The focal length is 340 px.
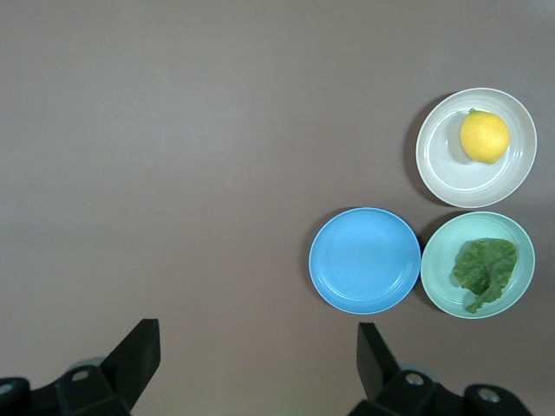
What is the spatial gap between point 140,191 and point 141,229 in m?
0.070

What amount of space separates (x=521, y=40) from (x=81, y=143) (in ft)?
2.548

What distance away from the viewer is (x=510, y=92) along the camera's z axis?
0.561 m

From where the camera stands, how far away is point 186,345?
66.1cm

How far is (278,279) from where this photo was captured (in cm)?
63.2

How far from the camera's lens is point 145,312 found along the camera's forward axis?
65.3 cm

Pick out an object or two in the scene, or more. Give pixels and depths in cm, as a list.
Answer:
- lettuce (484,270): 58.8 cm
- lemon (484,137): 51.4 cm
- blue plate (365,260): 61.3 cm

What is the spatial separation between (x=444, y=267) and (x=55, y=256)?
0.731m

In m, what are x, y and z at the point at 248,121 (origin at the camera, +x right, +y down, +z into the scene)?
(-0.056, -0.157, 0.588)

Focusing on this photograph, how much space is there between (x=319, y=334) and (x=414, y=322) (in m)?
0.180

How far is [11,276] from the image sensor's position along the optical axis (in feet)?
2.141

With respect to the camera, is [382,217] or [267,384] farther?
[267,384]

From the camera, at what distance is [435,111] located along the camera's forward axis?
1.806 feet

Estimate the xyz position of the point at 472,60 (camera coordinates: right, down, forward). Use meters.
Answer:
(0.320, -0.253, 0.556)

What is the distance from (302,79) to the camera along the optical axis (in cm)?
57.3

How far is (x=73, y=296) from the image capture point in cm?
65.5

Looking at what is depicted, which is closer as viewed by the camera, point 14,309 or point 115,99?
point 115,99

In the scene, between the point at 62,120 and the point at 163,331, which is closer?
the point at 62,120
